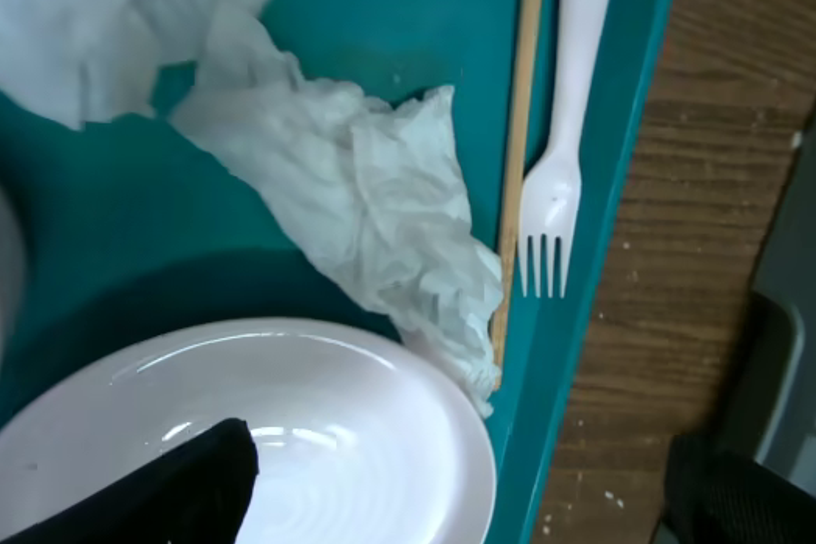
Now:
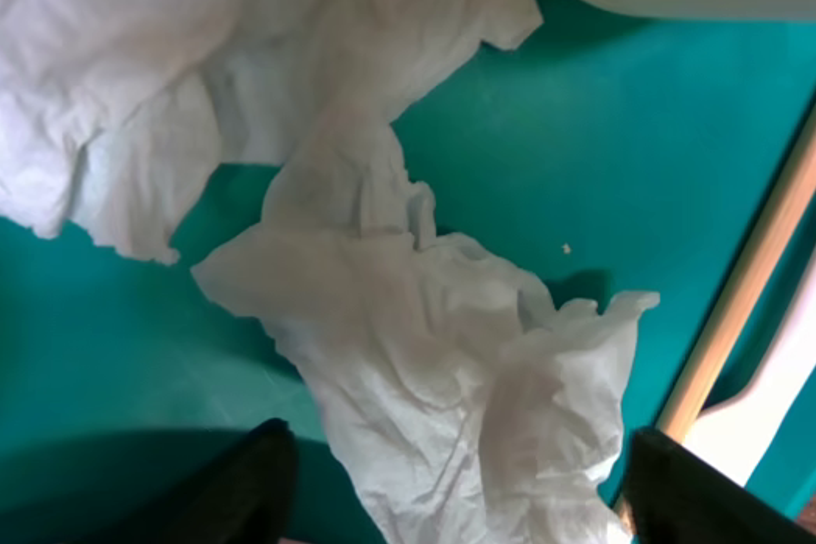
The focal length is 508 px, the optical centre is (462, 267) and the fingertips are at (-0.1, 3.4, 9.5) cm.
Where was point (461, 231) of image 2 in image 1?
[321, 76]
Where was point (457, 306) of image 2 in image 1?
[330, 119]
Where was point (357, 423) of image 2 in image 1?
[294, 207]
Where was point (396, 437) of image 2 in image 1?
[320, 210]
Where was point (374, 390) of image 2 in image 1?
[297, 181]
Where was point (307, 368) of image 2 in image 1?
[251, 178]
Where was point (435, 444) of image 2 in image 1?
[344, 209]
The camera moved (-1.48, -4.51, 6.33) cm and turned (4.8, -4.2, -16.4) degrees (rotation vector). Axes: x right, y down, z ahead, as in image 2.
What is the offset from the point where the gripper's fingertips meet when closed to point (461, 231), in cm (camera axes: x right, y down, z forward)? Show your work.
Same point in image 1: (321, 76)
Lens distortion: small
With the camera's turn undone = (321, 76) rotated by (-4.8, 4.2, 16.4) degrees = (414, 100)
Shift in y = 100 - 231 = -131 px
Pixels from centre = 100 - 267 = -167 px
Depth = (focal length * move down - pixels from centre * move ahead) / shift = (508 * (-4.51) - (-167) * 6.33) / (-131) = (-2291.08 - (-1057.11)) / (-131) = -1233.97 / (-131) = 9.4 cm
Right of the camera = (x - centre x) * depth / focal length = (461 - 462) * 9.4 / 508 = 0.0 cm
Down from the camera = (y - centre y) * depth / focal length = (231 - 267) * 9.4 / 508 = -0.7 cm
Offset = (right, down, depth) - fingertips = (0.0, -0.7, 9.4) - (-0.1, 3.4, 9.5) = (0.1, -4.1, -0.1) cm
Between the fingers? no
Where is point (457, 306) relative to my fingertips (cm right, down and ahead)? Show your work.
Same point in image 1: (330, 119)
Lens distortion: small
With the camera's turn undone = (330, 119) rotated by (-4.8, 4.2, 16.4) degrees = (410, 141)
Shift in y = 141 - 306 = -165 px
Pixels from centre = 141 - 267 = -126 px
Depth = (focal length * move down - pixels from centre * move ahead) / shift = (508 * (-4.51) - (-126) * 6.33) / (-165) = (-2291.08 - (-797.58)) / (-165) = -1493.5 / (-165) = 9.1 cm
Right of the camera = (x - centre x) * depth / focal length = (457 - 462) * 9.1 / 508 = -0.1 cm
Down from the camera = (y - centre y) * depth / focal length = (306 - 267) * 9.1 / 508 = 0.7 cm
Offset = (right, down, depth) - fingertips = (-0.1, 0.7, 9.1) - (-0.1, 3.4, 9.5) = (0.0, -2.7, -0.4) cm
Between the fingers? no
